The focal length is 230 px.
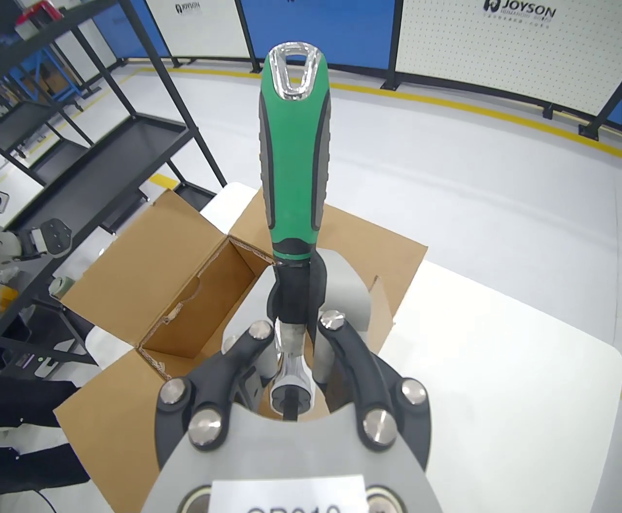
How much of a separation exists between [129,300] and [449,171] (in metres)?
1.740

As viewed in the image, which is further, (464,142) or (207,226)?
(464,142)

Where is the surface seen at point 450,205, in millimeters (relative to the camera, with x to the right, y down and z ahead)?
(851, -298, 1334)

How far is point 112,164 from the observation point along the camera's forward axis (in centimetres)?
69.7

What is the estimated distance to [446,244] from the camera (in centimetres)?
122.2

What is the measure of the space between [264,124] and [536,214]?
1749 millimetres

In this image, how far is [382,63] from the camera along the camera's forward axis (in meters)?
1.903

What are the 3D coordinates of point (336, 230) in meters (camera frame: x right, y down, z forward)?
(0.050, -0.039, 0.367)

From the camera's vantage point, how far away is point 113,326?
33.4 centimetres

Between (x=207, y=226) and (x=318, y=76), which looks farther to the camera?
(x=207, y=226)

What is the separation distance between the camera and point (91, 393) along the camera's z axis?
291mm

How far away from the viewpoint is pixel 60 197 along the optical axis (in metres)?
0.667

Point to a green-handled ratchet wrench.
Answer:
[294, 149]

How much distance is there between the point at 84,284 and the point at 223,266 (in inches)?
7.73

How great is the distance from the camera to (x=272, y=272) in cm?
11.5

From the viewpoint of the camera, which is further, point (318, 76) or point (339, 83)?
point (339, 83)

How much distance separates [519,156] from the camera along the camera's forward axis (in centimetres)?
143.6

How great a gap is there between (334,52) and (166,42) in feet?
7.786
